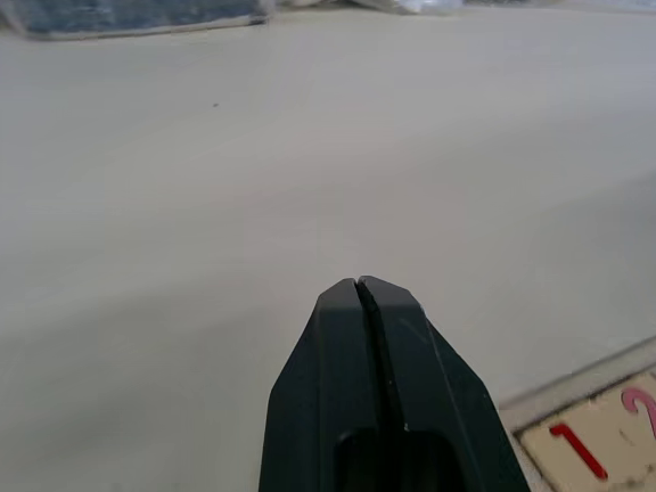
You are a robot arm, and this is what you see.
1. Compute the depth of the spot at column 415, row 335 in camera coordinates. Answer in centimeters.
7.1cm
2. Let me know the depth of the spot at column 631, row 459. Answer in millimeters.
153mm
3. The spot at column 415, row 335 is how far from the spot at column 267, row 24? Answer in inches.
18.0in
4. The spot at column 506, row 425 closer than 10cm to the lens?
no
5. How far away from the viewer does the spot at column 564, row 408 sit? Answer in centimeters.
16.6cm
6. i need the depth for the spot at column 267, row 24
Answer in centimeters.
45.4cm
